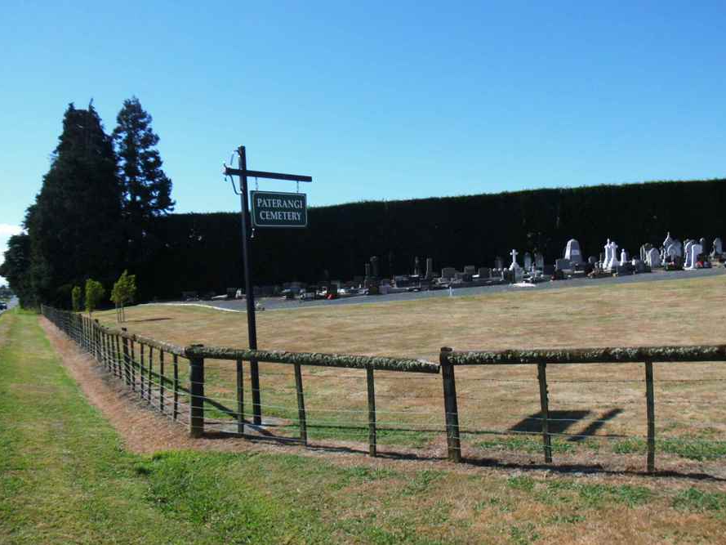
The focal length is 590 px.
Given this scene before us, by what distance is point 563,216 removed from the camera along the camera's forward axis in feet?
148

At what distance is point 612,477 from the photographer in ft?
14.7

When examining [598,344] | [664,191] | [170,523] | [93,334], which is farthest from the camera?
[664,191]

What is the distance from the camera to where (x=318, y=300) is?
31.8 meters

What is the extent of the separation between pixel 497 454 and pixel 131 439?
16.8 ft

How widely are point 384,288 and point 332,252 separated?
47.7 ft

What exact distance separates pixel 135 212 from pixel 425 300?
101 ft

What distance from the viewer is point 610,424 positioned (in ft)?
20.5

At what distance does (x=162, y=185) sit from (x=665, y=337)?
45294mm

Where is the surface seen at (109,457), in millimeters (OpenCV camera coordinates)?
(-2860, 2079, 6616)

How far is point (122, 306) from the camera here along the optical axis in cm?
2832

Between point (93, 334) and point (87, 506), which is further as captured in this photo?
point (93, 334)

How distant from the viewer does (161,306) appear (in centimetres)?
3633

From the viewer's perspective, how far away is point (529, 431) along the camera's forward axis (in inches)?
250

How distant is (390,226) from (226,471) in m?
41.7

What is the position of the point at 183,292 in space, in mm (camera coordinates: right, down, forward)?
(-13722, 1562, 44839)

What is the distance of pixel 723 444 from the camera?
515 cm

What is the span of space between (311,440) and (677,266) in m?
31.6

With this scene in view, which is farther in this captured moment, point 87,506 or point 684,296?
point 684,296

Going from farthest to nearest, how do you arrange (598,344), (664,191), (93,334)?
(664,191)
(93,334)
(598,344)

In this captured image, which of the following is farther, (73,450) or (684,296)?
(684,296)

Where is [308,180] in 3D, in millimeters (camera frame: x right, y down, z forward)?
(-797, -1333, 8544)

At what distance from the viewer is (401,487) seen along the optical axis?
15.8 feet
